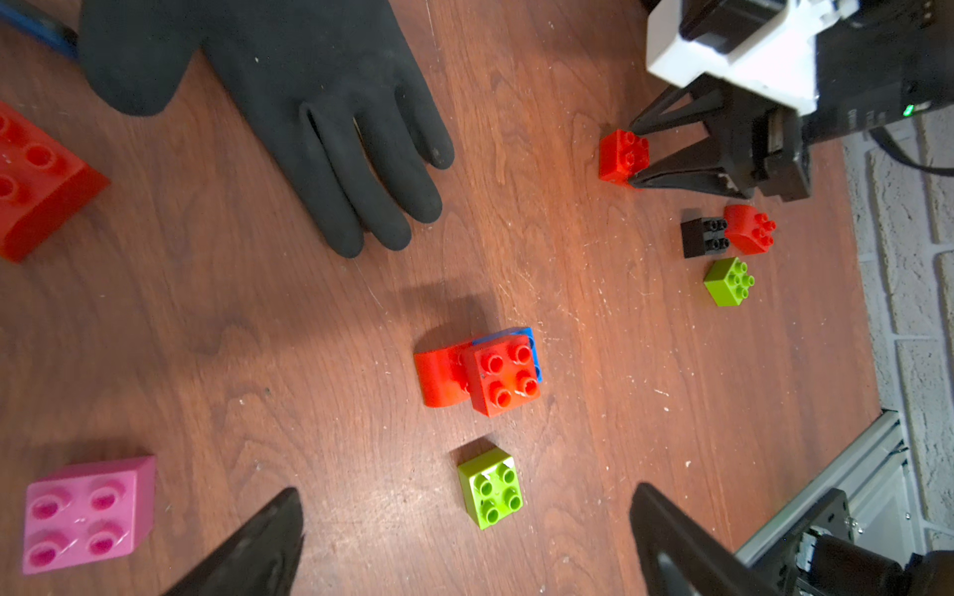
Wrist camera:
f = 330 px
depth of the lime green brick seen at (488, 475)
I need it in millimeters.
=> 206 millimeters
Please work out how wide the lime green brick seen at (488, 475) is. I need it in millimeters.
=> 34 millimeters
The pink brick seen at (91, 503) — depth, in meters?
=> 0.132 meters
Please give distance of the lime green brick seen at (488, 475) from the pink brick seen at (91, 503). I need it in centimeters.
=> 18.0 centimeters
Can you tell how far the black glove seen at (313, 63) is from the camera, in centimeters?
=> 17.2 centimeters
